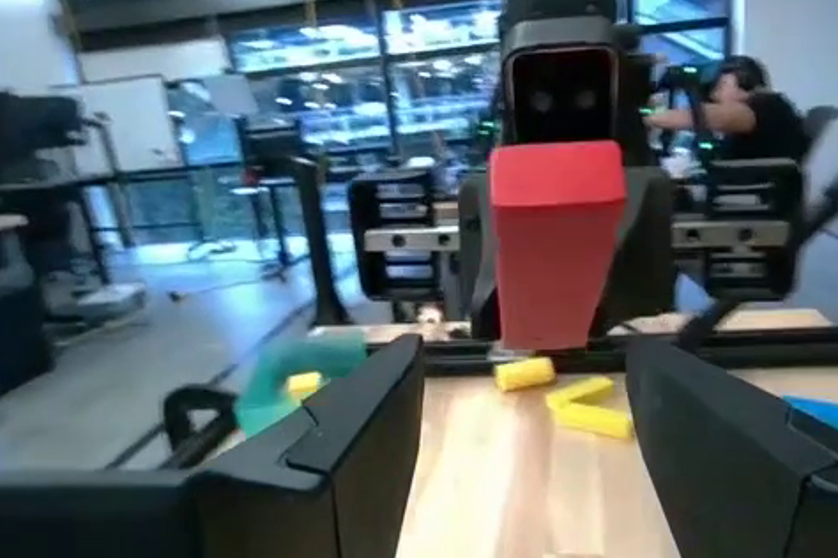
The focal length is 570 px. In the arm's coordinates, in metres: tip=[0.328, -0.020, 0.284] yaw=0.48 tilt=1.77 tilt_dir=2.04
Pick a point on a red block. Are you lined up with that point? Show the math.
Red block: at (556, 180)
Going straight down, the gripper lands at: (530, 363)
Error right in the image ≈ 0.008 m
Error up in the image ≈ 0.006 m
Image right, in the arm's axes = (cos(yaw), sin(yaw)) = (cos(0.48), sin(0.48)) = (0.887, 0.462)
Image up, in the arm's axes = (-sin(yaw), cos(yaw)) = (-0.462, 0.887)
Move = error right · image right + error up · image up = 0.008 · (0.887, 0.462) + 0.006 · (-0.462, 0.887) = (0.004, 0.009) m
Goal = tip + move = (0.328, -0.020) + (0.004, 0.009) = (0.332, -0.011) m
Distance to move = √(0.004² + 0.009²) = 0.010 m
Lined up (within 0.02 m)? 0.010 < 0.02, so yes
